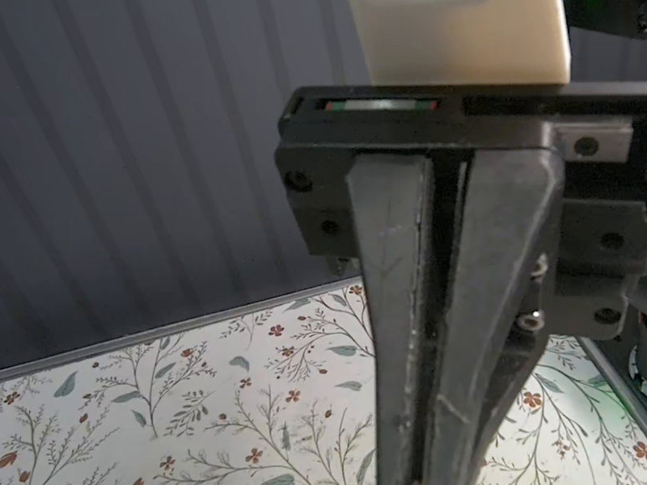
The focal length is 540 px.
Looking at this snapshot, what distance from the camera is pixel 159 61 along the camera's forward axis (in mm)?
559

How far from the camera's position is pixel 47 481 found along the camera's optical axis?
0.50m

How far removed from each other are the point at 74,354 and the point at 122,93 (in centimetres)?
29.9

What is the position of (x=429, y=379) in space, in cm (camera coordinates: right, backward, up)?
(2.3, -11.1, -2.7)

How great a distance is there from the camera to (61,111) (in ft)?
1.89

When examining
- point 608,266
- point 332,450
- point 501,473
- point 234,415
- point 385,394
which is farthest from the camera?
point 234,415

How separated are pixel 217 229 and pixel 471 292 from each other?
56.1 cm

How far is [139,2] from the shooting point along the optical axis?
1.751ft

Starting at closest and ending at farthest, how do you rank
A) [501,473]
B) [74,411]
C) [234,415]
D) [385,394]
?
[385,394]
[501,473]
[234,415]
[74,411]

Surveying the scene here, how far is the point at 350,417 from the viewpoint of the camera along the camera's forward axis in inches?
18.74

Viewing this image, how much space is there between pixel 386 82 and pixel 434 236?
0.153 feet

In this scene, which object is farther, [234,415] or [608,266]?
[234,415]

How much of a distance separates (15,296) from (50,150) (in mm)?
177

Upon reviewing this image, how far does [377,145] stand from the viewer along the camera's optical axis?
5.28 inches

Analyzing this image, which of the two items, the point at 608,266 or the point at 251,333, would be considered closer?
the point at 608,266

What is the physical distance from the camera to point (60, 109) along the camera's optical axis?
575 millimetres

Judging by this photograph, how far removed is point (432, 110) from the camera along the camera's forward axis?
137mm

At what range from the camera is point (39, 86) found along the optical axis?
56.2cm

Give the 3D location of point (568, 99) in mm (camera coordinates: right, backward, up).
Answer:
(61, -128, 33)

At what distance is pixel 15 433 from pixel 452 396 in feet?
1.86

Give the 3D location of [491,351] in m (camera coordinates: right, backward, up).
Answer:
(0.035, -0.108, -0.021)

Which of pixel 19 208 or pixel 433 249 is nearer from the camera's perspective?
pixel 433 249

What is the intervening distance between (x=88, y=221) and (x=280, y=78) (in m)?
0.25
